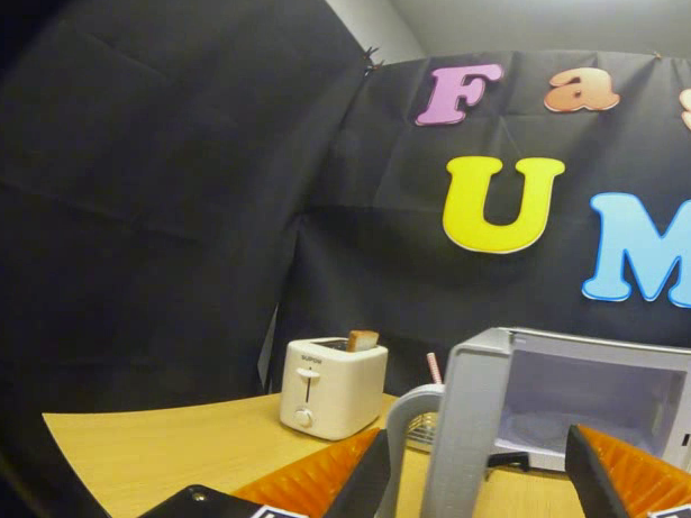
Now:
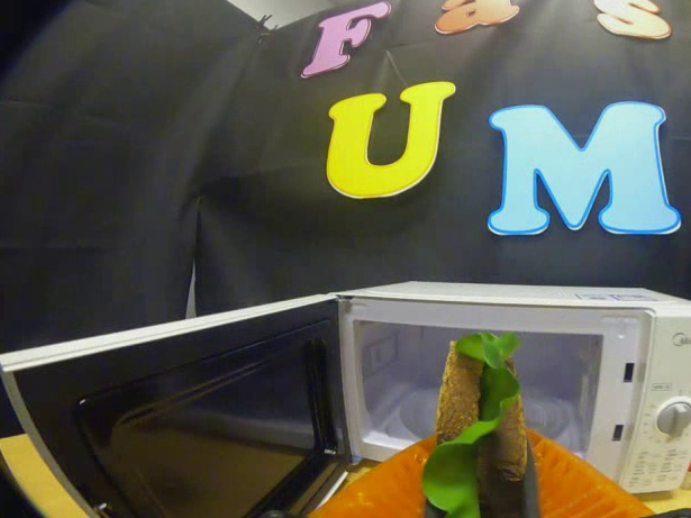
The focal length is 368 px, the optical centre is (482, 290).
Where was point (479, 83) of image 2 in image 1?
[582, 164]
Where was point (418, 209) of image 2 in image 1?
[523, 268]
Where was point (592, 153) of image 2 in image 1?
[669, 241]
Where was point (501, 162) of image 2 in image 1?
[598, 239]
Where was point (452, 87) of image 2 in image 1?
[561, 166]
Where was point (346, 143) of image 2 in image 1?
[464, 198]
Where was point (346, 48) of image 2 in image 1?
[461, 105]
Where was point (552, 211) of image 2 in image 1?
[633, 285]
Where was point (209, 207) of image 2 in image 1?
[310, 227]
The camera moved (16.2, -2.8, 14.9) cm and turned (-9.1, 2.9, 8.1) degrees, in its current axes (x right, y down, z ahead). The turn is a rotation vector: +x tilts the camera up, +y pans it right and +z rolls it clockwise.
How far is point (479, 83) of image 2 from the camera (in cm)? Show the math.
In image 1: (582, 164)
Lens distortion: too large to triangulate
Depth by eye ~ 67.1 cm
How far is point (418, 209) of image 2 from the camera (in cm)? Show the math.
In image 1: (523, 268)
Lens distortion: too large to triangulate
Depth by eye ~ 69.3 cm
